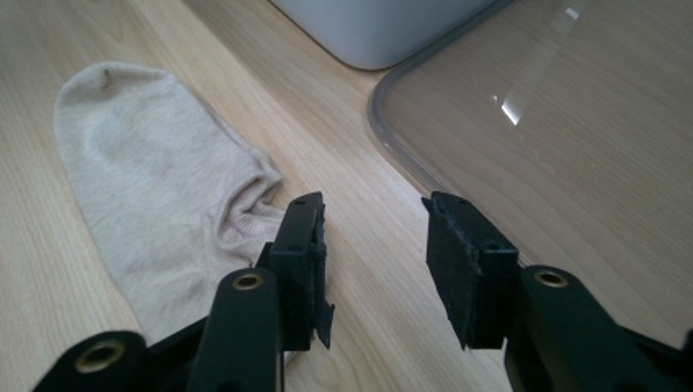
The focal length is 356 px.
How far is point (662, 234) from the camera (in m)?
0.167
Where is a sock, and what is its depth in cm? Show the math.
Location: (156, 188)
Endpoints: (87, 223), (242, 139)
Size in pixels = sqrt((242 - 87)^2 + (223 - 139)^2) = 176 px
Actual size ≈ 8.5 cm
Depth = focal length * actual size / size in pixels = 356 * 8.5 / 176 = 17.2 cm
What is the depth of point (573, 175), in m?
0.181
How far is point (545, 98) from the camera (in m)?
0.202
